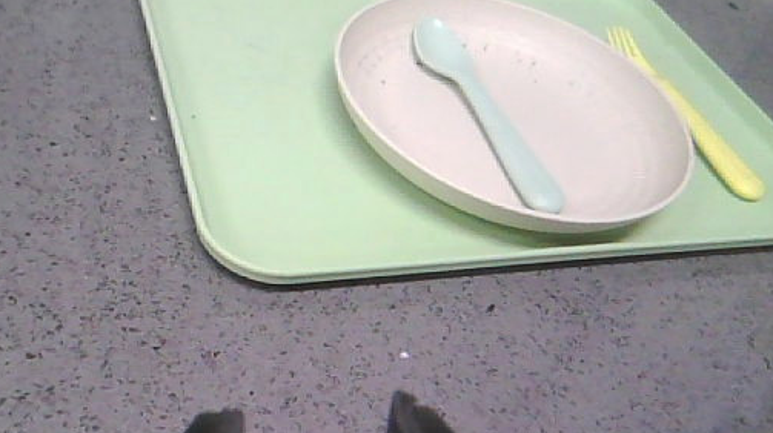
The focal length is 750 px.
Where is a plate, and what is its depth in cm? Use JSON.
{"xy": [598, 123], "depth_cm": 44.4}
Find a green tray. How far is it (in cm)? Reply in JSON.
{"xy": [298, 201], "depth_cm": 35.5}
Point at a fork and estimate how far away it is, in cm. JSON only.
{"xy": [721, 155], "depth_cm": 44.2}
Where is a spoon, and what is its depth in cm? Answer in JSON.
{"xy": [441, 51], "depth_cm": 44.6}
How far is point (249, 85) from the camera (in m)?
0.407
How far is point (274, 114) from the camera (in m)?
0.395
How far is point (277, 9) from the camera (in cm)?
46.3
